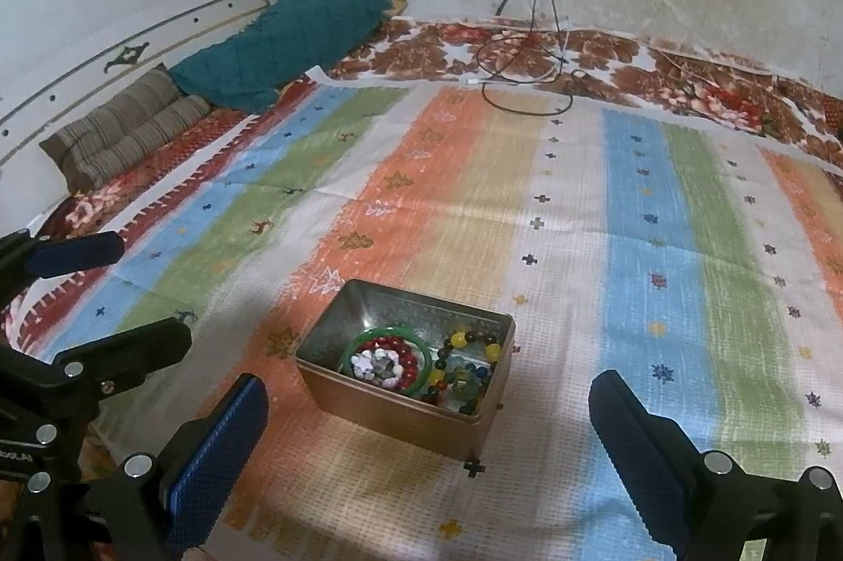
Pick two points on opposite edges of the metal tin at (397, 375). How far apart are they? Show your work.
Actual size ≈ 11.0 cm
Edges: (379, 431), (424, 295)
Size in pixels = √((424 − 379)² + (431 − 295)²) = 143 px
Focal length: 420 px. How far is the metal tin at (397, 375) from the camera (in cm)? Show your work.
Distance from the camera = focal length × actual size ÷ size in pixels = 420 × 11.0 ÷ 143 = 32.3 cm
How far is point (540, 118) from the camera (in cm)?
66.6
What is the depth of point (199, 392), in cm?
31.7
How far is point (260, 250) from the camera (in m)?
0.46
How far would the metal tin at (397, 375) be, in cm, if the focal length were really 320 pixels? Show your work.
Distance from the camera = focal length × actual size ÷ size in pixels = 320 × 11.0 ÷ 143 = 24.6 cm
